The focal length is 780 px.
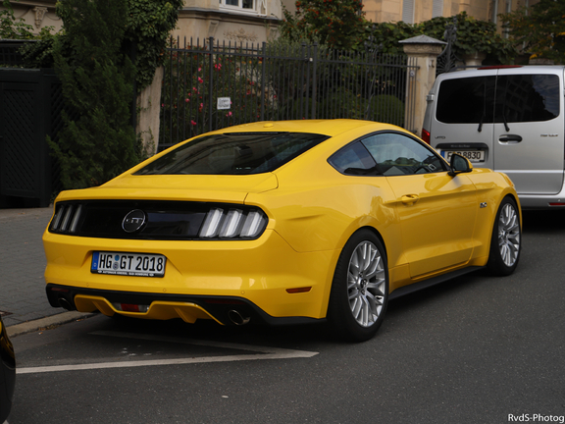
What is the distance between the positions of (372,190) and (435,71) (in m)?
14.7

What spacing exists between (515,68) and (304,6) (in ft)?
37.6

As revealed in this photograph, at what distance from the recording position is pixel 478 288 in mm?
6907

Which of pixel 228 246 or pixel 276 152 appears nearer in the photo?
pixel 228 246

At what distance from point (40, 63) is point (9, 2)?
16.3 feet

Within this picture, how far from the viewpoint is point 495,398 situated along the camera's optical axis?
13.5 feet

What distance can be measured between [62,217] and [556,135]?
6.62 m

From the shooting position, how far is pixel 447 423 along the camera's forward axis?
12.4ft

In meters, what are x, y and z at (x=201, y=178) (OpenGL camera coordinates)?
(-0.52, 0.22, -4.99)

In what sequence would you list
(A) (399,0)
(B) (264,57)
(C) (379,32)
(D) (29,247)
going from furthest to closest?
(A) (399,0)
(C) (379,32)
(B) (264,57)
(D) (29,247)

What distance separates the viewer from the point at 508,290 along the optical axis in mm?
6793

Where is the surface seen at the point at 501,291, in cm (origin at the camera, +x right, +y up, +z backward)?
(187, -68, -672)

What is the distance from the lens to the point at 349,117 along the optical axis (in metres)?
16.1

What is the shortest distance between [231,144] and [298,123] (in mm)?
684

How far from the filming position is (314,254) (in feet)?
15.4

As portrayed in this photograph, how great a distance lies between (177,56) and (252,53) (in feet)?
6.03

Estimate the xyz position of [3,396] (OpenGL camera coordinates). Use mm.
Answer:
(-1149, -757, -3207)

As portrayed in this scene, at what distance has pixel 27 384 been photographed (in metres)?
4.40

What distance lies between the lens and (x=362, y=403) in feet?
13.3

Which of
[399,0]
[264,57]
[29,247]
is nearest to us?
[29,247]

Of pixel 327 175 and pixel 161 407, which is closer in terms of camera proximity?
pixel 161 407

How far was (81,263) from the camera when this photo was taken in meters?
4.76

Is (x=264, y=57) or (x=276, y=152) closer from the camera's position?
(x=276, y=152)
